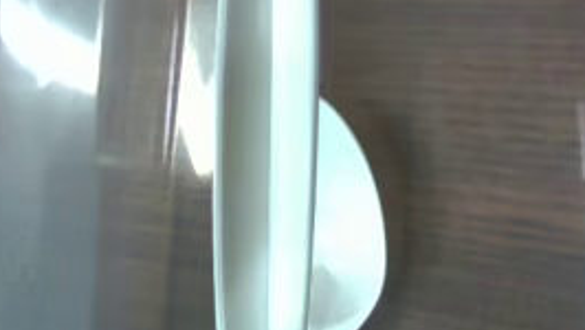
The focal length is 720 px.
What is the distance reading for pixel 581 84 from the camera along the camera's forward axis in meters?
0.163

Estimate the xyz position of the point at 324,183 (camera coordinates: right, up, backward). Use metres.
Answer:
(0.008, -0.005, -0.174)

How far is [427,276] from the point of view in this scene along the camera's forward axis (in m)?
0.175

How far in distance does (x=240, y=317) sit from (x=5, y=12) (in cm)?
16.1

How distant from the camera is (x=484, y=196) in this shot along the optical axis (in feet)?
0.558

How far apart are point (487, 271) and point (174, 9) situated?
0.106 m

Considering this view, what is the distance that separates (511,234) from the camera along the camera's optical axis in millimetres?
169

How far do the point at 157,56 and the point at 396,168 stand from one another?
73mm

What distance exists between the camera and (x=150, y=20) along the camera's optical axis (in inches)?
7.74

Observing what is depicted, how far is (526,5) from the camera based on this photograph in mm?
166

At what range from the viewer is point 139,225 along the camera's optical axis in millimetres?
200

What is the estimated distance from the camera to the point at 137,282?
20.1 cm

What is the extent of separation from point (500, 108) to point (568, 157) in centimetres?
1.9

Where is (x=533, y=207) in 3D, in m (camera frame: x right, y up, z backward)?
(0.055, -0.010, -0.167)

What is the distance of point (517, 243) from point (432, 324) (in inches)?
1.13

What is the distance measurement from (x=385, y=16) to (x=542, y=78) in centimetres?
3.9

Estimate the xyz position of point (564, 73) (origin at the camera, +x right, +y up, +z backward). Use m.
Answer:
(0.061, 0.021, -0.164)

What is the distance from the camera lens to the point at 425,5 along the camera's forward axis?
0.173 metres
